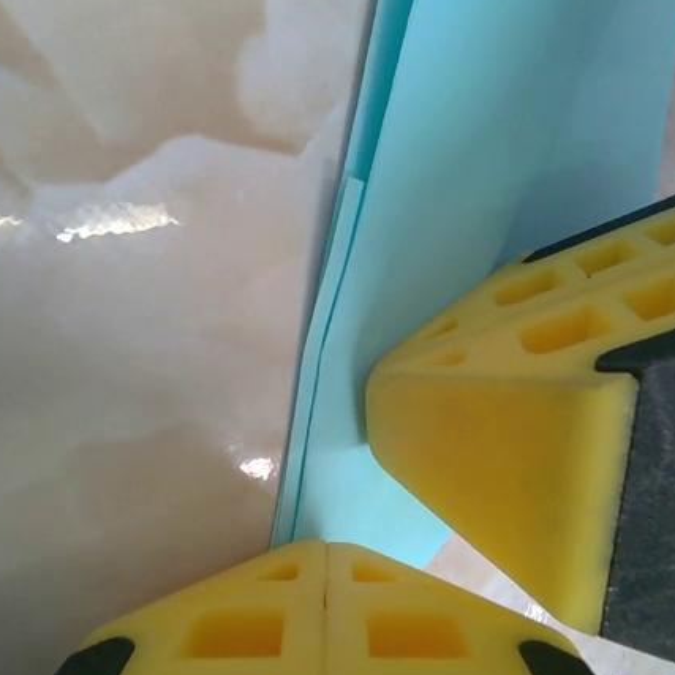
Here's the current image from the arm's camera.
### Do we move right or left to line up with the teal-blue paper located at (512, 105)?
[A] right
[B] left
[A]

### What's the along-axis gap between the gripper tips and the teal-blue paper located at (512, 105)?
[A] 2.4 cm
[B] 4.7 cm
[C] 1.2 cm
[B]

